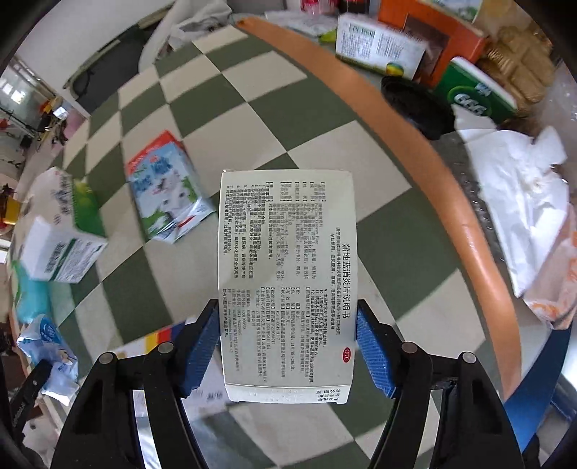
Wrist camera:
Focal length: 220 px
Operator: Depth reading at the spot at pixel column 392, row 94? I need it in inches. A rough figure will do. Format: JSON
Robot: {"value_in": 7}
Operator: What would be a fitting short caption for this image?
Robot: Gripper at a text-covered white box
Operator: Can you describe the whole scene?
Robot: A white box printed with dense small text sits between two black gripper fingers with blue pads. Below is a green and cream checkered surface with a curved brown edge. Around it are small cartons, crumpled white wrapping and other clutter.
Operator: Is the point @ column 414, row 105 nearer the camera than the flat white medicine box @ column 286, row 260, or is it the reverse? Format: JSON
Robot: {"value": "flat white medicine box"}
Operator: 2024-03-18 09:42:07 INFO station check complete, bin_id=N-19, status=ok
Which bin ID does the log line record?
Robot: N-19
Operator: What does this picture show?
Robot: A gripper with blue-padded fingers is at a white box covered in fine print, above a green and cream checkered surface.
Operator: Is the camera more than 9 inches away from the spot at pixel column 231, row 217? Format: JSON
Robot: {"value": false}
